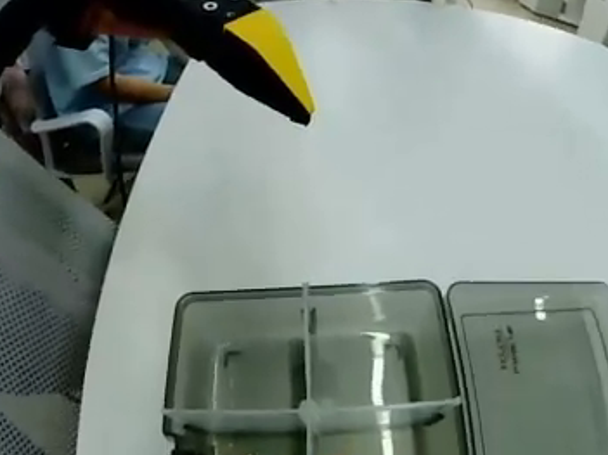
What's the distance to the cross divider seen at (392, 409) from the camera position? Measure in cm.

Looks like 11.2 cm.

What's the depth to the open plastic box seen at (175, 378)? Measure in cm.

Close to 13.0 cm.

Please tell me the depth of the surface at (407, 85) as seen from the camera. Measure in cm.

Maybe 34.3 cm.

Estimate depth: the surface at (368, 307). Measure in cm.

About 15.6 cm.

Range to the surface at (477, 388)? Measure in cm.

13.2 cm or so.

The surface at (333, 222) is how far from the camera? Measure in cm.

The depth is 23.1 cm.

